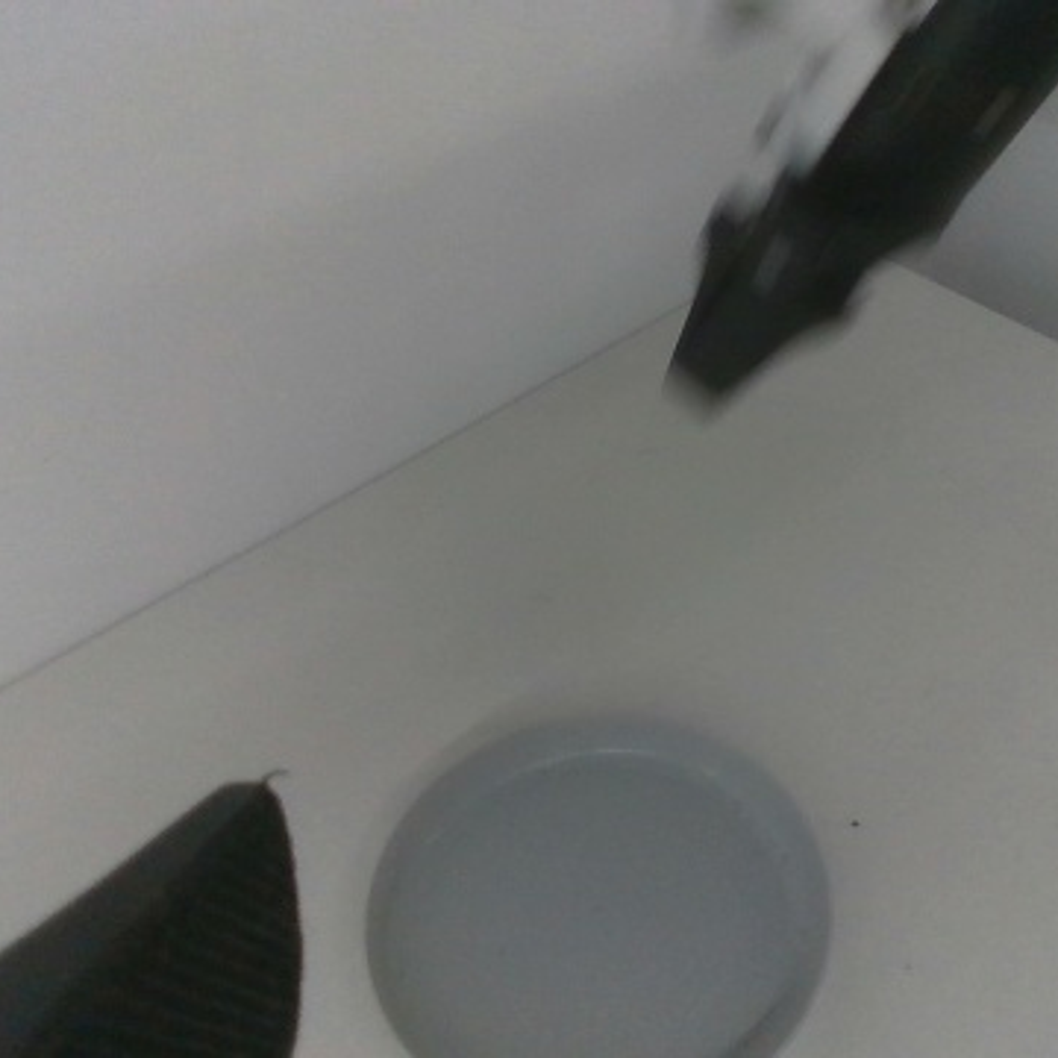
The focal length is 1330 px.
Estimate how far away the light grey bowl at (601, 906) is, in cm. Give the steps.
Physical size ≈ 19.5 cm
Edge pixels: (374, 889), (824, 889)
Size in pixels = 824 - 374 = 450 px
Depth = focal length × physical size / size in pixels = 1330 × 19.5 / 450 = 57.6 cm
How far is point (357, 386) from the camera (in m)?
0.724
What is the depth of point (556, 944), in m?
0.562
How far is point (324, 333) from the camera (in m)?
0.690
